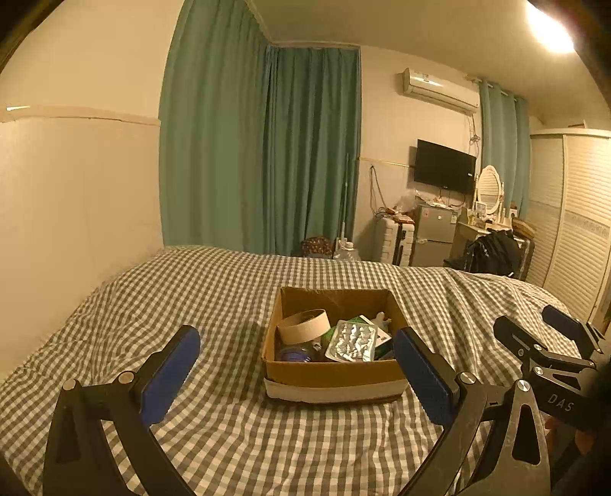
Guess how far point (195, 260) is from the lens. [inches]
24.7in
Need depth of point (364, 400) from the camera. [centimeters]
29.5cm
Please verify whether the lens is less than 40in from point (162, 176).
yes
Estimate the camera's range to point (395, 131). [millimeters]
1877mm
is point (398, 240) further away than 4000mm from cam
no
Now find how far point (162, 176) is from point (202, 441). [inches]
34.3in
